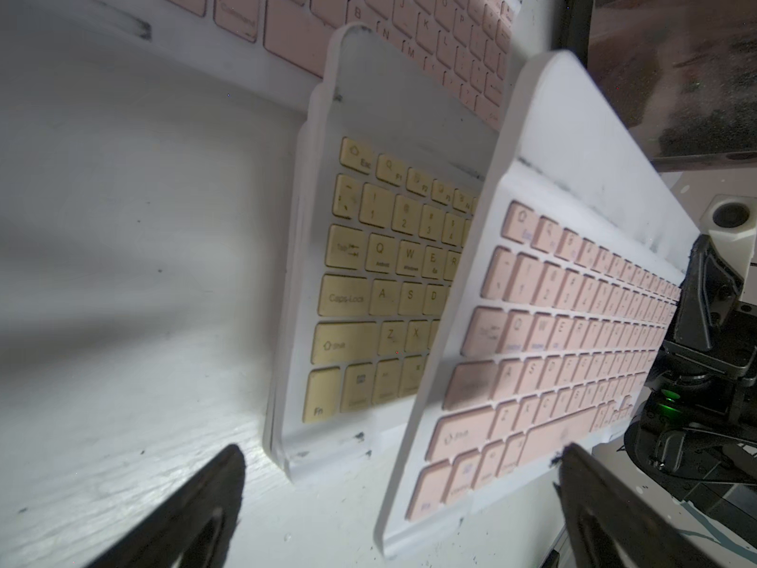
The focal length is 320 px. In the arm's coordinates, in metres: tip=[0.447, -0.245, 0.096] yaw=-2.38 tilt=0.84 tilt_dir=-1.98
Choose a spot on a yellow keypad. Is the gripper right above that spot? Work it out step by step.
Yellow keypad: pixel (379, 275)
Where the gripper would land: (400, 458)
Gap right in the image ≈ 0.027 m (as if seen from straight overhead; perspective puts the point's pixel left of the landing spot)
Gap up in the image ≈ 0.045 m
Image right, in the arm's axes = (cos(yaw), sin(yaw)) = (cos(-2.38), sin(-2.38)) = (-0.724, -0.690)
Image up, in the arm's axes = (-sin(yaw), cos(yaw)) = (0.690, -0.724)
Move = gap right × image right + gap up × image up = 0.027 × (-0.724, -0.690) + 0.045 × (0.690, -0.724) = (0.012, -0.051) m
New position = tip + move = (0.447, -0.245) + (0.012, -0.051) = (0.459, -0.296) m
Length of the move = √(0.012² + (-0.051)²) = 0.052 m
Lined up (within 0.02 m)? 0.052 ≥ 0.02, so no
